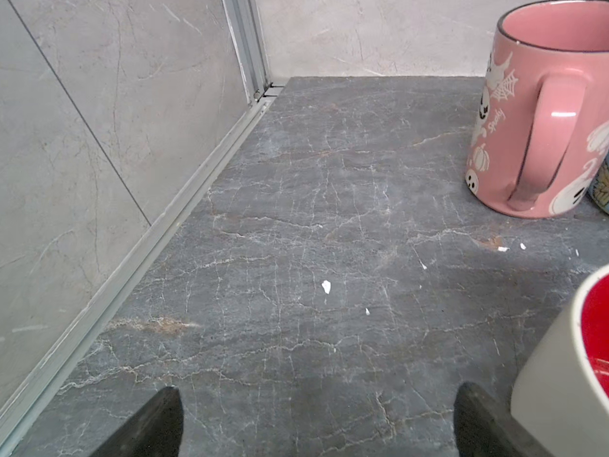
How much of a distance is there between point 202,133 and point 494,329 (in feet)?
1.307

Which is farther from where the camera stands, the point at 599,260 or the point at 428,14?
the point at 428,14

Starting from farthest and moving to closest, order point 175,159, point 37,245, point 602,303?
point 175,159, point 37,245, point 602,303

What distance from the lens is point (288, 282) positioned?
0.793 ft

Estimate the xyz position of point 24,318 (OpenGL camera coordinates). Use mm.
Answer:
(-222, -67, -271)

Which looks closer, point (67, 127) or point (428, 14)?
point (67, 127)

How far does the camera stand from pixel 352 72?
0.486m

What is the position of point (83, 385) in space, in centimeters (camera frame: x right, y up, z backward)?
(-14.0, -9.3, -21.4)

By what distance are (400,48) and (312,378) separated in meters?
0.422

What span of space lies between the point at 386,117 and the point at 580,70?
220 millimetres

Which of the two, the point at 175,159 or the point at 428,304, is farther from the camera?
the point at 175,159

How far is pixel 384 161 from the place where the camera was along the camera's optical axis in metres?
0.318

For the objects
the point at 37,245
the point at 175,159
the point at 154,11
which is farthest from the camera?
the point at 175,159

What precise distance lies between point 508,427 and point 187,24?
0.461m

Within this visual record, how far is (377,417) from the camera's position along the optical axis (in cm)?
17.4

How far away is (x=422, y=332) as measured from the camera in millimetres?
200

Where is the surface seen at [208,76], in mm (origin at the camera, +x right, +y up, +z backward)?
(-128, 191, -442)

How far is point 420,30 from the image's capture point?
421 mm

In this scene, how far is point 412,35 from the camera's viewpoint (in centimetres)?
42.7

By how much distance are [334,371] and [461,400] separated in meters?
0.116

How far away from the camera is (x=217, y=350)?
21.5 cm

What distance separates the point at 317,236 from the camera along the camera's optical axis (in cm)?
26.7

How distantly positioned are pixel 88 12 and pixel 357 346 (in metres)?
0.336
